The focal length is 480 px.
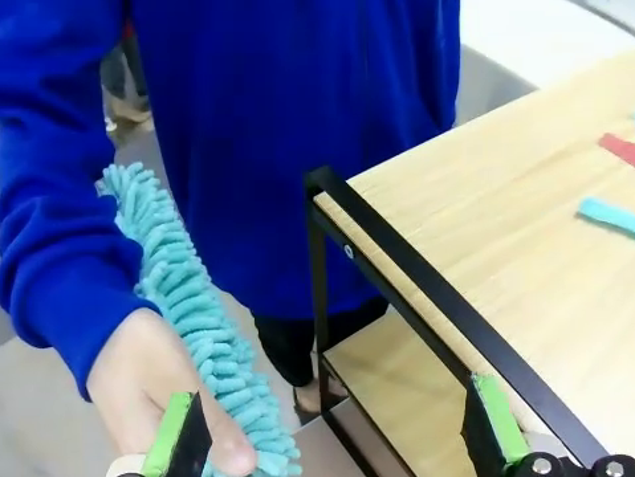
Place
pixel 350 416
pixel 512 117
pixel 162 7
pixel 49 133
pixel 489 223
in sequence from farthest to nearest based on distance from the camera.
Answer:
pixel 350 416
pixel 162 7
pixel 49 133
pixel 512 117
pixel 489 223

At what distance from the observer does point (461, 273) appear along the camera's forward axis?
21.0cm

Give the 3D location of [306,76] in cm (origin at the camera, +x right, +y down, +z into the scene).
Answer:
(-0.9, -15.0, 42.7)

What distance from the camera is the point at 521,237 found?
22.1cm

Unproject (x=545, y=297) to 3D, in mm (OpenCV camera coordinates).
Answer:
(102, 26, 198)

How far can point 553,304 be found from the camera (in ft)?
0.642

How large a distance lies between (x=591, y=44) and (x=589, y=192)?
1.125 meters

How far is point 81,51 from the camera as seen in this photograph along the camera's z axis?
0.342 m

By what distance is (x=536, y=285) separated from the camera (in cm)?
20.3

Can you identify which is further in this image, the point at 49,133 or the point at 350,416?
the point at 350,416

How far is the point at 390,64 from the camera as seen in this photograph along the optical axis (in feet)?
1.463

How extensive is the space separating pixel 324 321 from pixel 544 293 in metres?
0.179

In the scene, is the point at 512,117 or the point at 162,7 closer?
the point at 512,117

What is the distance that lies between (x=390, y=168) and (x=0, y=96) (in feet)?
1.006

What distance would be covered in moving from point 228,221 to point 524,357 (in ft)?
1.393

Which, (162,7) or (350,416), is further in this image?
(350,416)

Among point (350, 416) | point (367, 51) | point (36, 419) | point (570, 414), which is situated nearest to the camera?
point (570, 414)

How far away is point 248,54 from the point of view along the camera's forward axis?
0.402m

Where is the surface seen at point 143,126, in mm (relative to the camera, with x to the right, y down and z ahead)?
(-868, -568, 2267)

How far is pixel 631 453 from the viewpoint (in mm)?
148

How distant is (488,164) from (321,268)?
0.119 m

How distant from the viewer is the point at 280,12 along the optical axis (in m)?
0.378

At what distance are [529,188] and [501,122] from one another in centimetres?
5.8
